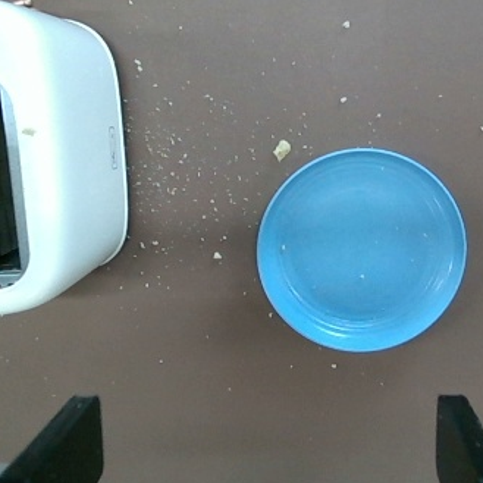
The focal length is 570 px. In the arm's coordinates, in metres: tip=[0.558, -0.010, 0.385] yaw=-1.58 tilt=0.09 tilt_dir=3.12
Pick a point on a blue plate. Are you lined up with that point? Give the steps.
Blue plate: pixel (363, 231)
Going straight down, the gripper lands at: (296, 188)
Offset right in the image ≈ 0.063 m
Offset up in the image ≈ -0.044 m
Image right, in the arm's axes = (cos(yaw), sin(yaw)) = (cos(-1.58), sin(-1.58)) = (-0.009, -1.000)
Image up, in the arm's axes = (-sin(yaw), cos(yaw)) = (1.000, -0.009)
Move = offset right × image right + offset up × image up = 0.063 × (-0.009, -1.000) + (-0.044) × (1.000, -0.009) = (-0.045, -0.063) m
Target = tip + move = (0.558, -0.010) + (-0.045, -0.063) = (0.513, -0.073) m
Length of the move = √((-0.045)² + (-0.063)²) = 0.077 m
Lined up (within 0.02 m)? 0.077 ≥ 0.02, so no
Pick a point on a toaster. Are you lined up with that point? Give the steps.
Toaster: pixel (19, 82)
Going straight down, the gripper lands at: (296, 188)
Offset right in the image ≈ -0.179 m
Offset up in the image ≈ 0.098 m
Image right, in the arm's axes = (cos(yaw), sin(yaw)) = (cos(-1.58), sin(-1.58)) = (-0.009, -1.000)
Image up, in the arm's axes = (-sin(yaw), cos(yaw)) = (1.000, -0.009)
Move = offset right × image right + offset up × image up = -0.179 × (-0.009, -1.000) + 0.098 × (1.000, -0.009) = (0.100, 0.178) m
Target = tip + move = (0.558, -0.010) + (0.100, 0.178) = (0.658, 0.168) m
Length of the move = √(0.100² + 0.178²) = 0.204 m
Lined up (within 0.02 m)? 0.204 ≥ 0.02, so no
